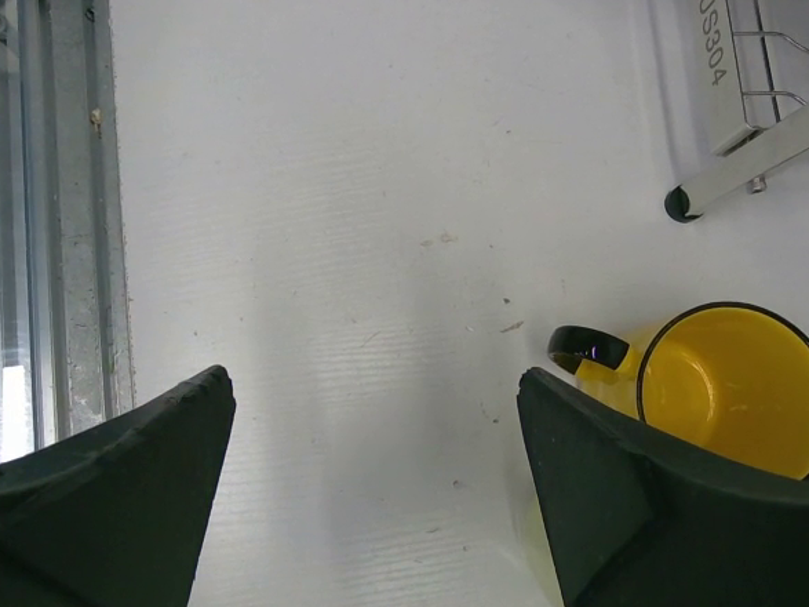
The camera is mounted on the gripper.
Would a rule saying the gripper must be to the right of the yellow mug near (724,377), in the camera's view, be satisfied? No.
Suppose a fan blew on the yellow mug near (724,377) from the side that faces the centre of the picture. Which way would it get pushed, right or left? Right.
